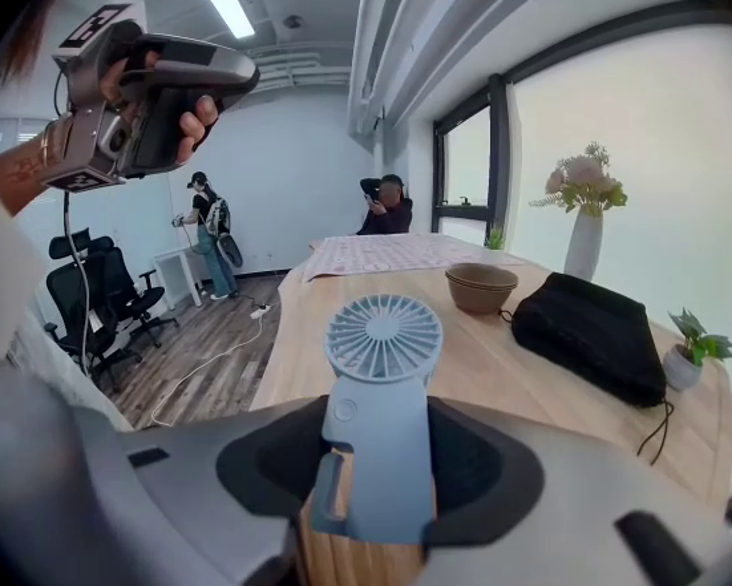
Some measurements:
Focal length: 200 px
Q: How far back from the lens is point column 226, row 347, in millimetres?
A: About 1448 mm.
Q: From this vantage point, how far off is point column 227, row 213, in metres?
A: About 2.320 m.
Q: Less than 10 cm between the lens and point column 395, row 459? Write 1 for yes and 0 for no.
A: 1
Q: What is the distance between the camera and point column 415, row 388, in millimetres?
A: About 90 mm.
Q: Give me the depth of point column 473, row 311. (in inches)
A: About 11.5 in.
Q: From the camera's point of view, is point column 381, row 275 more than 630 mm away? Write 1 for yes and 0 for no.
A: 0
